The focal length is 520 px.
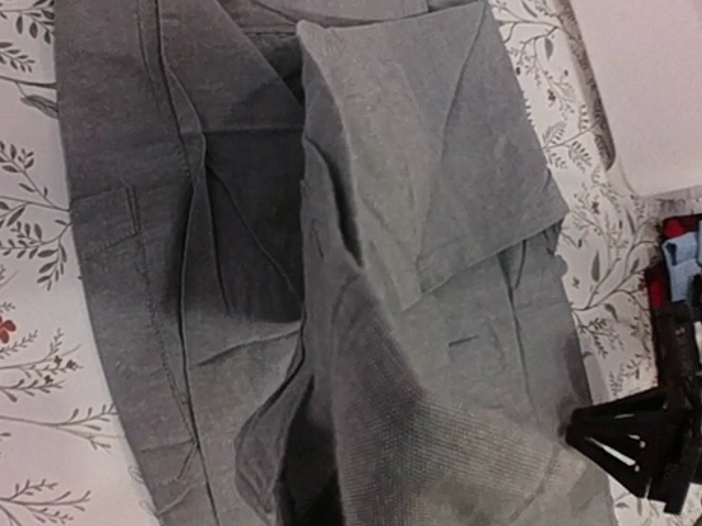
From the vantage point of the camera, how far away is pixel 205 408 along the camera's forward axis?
23.6cm

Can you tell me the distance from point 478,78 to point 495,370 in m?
0.208

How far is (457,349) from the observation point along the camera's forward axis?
319 millimetres

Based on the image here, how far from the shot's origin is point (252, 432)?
0.792ft

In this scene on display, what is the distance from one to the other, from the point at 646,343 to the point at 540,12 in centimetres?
35.9

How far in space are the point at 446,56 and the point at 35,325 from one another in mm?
306

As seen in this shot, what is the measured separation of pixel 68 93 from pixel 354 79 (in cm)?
16.2

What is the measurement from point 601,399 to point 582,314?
0.080m

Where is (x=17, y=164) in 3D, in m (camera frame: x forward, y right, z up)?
(0.214, -0.163, 0.046)

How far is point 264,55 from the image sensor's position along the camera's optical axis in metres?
0.278

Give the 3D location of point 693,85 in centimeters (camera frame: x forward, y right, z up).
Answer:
(35.9, 29.5, 15.2)

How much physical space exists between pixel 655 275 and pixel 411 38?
352 millimetres

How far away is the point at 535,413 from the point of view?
14.16 inches

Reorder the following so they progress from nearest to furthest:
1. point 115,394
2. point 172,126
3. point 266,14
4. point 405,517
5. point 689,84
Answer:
point 405,517 < point 115,394 < point 172,126 < point 266,14 < point 689,84

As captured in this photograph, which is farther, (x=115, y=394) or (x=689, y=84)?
(x=689, y=84)

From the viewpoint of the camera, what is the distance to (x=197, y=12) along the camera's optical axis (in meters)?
0.258

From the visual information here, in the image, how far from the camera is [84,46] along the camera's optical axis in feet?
0.759

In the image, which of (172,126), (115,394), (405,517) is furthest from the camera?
(172,126)

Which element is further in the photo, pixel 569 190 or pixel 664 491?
pixel 569 190

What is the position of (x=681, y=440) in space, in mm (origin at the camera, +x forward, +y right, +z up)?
(289, 223, -124)

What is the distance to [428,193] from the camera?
0.300m

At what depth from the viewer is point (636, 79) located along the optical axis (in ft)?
1.369

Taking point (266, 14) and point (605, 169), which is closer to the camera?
point (266, 14)
